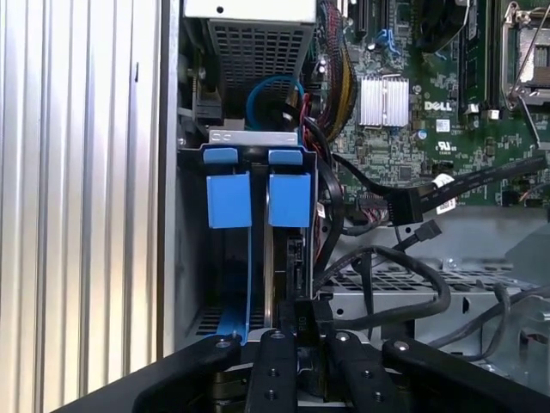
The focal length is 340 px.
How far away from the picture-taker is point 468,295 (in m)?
0.234

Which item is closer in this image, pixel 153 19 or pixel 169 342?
pixel 169 342

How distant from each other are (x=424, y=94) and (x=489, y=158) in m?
0.087

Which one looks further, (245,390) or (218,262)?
(218,262)

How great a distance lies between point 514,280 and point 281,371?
0.870 feet

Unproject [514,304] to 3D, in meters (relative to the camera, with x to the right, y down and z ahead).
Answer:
(0.146, 0.057, 0.205)

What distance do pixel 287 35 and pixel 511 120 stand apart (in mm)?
261

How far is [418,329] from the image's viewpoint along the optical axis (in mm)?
233

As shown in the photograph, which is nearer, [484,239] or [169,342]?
[169,342]

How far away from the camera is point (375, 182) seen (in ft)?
1.031

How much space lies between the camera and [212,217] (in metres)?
0.166

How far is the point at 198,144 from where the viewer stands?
0.190m

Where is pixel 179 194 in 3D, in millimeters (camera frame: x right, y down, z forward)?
(-46, -8, 162)

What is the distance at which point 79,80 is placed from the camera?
31.2 centimetres

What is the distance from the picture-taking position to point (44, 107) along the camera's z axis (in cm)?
30.9

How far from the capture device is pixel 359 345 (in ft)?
0.359

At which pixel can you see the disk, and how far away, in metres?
(290, 202), 0.169 metres

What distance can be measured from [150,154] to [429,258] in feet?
0.925
